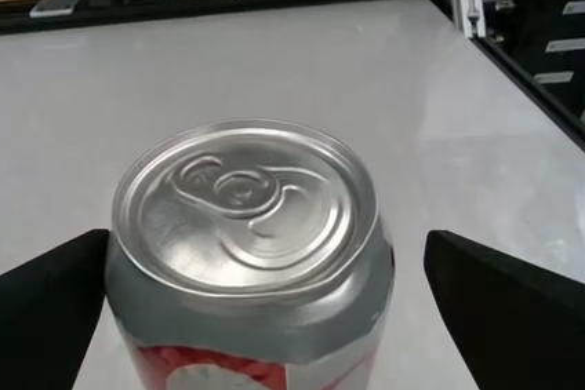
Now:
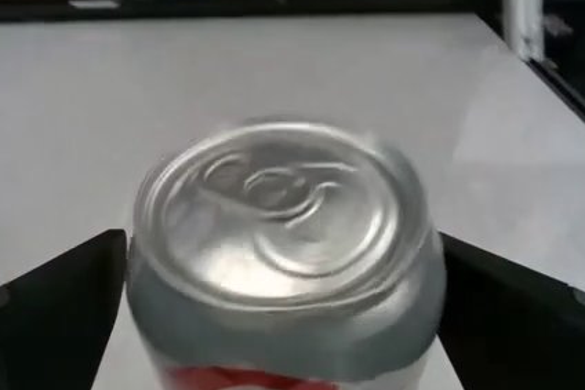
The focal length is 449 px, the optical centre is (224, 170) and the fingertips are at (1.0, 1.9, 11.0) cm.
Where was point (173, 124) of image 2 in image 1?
[137, 127]
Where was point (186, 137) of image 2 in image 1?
[151, 138]
